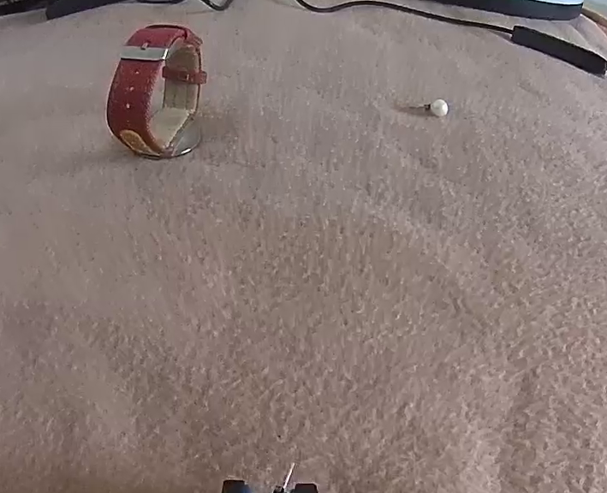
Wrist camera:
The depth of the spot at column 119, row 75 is 19 centimeters.
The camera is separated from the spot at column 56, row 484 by 12 centimeters.
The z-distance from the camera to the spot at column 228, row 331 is 16 centimeters.
